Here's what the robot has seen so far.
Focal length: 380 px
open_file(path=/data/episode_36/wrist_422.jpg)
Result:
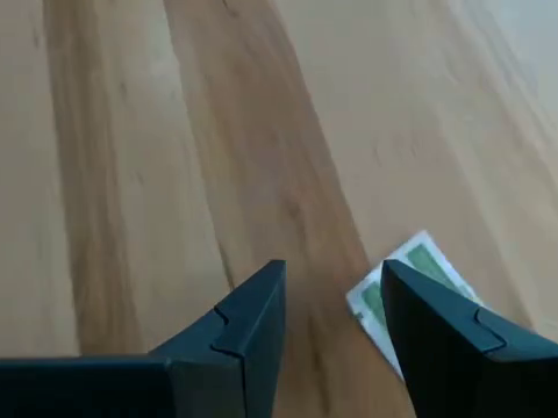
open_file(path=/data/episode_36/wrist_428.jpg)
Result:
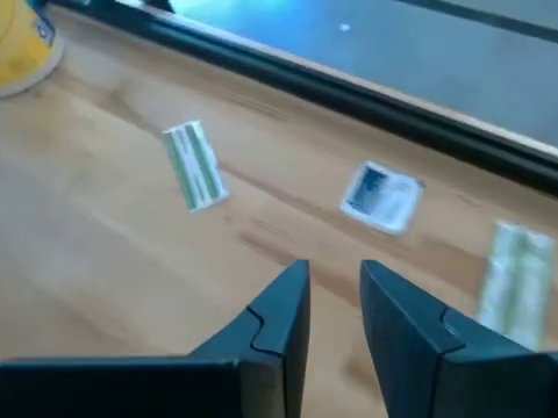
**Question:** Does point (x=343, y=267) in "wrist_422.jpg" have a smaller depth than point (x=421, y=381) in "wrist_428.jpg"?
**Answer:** No.

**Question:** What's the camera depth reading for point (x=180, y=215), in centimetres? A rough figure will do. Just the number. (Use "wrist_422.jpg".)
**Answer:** 12

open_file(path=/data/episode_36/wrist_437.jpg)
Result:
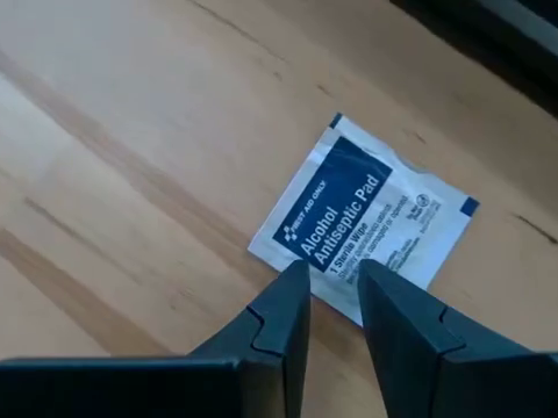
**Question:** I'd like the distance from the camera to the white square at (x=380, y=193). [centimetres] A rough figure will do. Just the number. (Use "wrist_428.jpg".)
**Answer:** 29

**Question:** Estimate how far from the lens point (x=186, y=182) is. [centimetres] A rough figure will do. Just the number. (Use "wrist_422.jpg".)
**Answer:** 13

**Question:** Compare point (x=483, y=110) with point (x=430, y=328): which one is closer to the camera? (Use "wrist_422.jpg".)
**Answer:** point (x=430, y=328)

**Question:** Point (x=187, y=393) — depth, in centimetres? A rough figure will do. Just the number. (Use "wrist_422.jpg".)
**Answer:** 4

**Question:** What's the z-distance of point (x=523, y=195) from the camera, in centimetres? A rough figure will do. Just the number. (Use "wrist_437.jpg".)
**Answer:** 10

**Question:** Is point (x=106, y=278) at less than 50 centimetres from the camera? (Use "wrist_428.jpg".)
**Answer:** Yes.

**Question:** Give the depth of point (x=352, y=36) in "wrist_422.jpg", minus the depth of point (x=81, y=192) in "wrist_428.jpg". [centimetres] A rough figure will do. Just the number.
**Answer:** -19

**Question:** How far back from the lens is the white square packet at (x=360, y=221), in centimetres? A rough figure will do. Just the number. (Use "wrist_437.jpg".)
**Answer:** 11

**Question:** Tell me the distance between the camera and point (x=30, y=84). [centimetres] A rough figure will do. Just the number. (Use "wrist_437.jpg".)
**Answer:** 12

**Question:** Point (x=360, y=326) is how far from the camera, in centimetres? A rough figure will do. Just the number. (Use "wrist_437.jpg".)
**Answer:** 11

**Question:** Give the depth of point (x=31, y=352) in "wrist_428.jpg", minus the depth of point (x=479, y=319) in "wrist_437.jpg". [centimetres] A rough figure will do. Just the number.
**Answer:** 18

